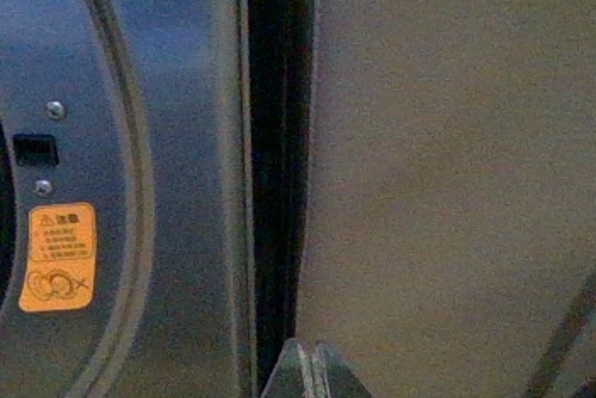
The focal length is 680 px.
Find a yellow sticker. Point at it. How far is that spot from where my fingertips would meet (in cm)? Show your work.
Where the fingertips would meet: pixel (288, 357), depth ≈ 10.0 cm
Yellow sticker: pixel (58, 283), depth ≈ 32.5 cm
Forward = object depth − fingertip depth = 32.5 − 10.0 = 22.5 cm
Right of the fingertips ≈ -9.3 cm
Down from the fingertips ≈ 1.5 cm
Total distance = √(forward² + right² + down²) = √(22.5² + (-9.3)² + 1.5²) = 24.4 cm
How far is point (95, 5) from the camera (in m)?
0.252
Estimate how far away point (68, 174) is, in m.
0.294
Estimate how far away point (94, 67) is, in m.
0.266
